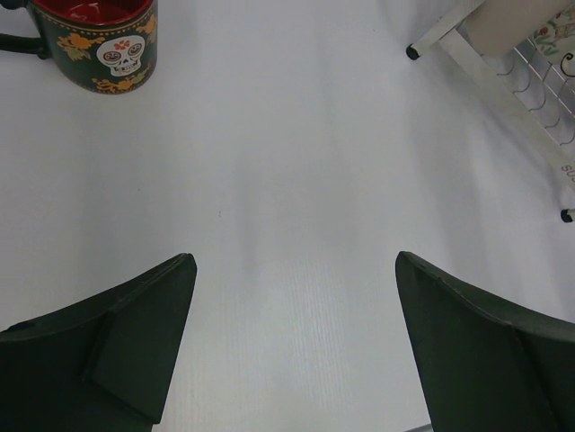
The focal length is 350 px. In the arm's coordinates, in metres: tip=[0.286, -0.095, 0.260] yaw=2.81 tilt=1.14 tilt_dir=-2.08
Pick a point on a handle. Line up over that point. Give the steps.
Handle: pixel (32, 49)
Spot straight below the gripper: (215, 284)
Gap right in the image ≈ -0.184 m
Gap up in the image ≈ 0.208 m
Image right, in the arm's axes = (cos(yaw), sin(yaw)) = (cos(2.81), sin(2.81)) = (-0.946, 0.326)
Image up, in the arm's axes = (-sin(yaw), cos(yaw)) = (-0.326, -0.946)
Move = gap right · image right + gap up · image up = -0.184 · (-0.946, 0.326) + 0.208 · (-0.326, -0.946) = (0.106, -0.257) m
Goal = tip + move = (0.286, -0.095) + (0.106, -0.257) = (0.392, -0.352) m
Length of the move = √(0.106² + (-0.257)²) = 0.278 m
Lined up already (within 0.02 m)? 0.278 ≥ 0.02, so no
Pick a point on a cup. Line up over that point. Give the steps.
Cup: pixel (101, 42)
Spot straight below the gripper: (215, 284)
Gap right in the image ≈ -0.116 m
Gap up in the image ≈ 0.186 m
Image right, in the arm's axes = (cos(yaw), sin(yaw)) = (cos(2.81), sin(2.81)) = (-0.946, 0.326)
Image up, in the arm's axes = (-sin(yaw), cos(yaw)) = (-0.326, -0.946)
Move = gap right · image right + gap up · image up = -0.116 · (-0.946, 0.326) + 0.186 · (-0.326, -0.946) = (0.049, -0.214) m
Goal = tip + move = (0.286, -0.095) + (0.049, -0.214) = (0.335, -0.309) m
Length of the move = √(0.049² + (-0.214)²) = 0.220 m
Lined up already (within 0.02 m)? 0.220 ≥ 0.02, so no
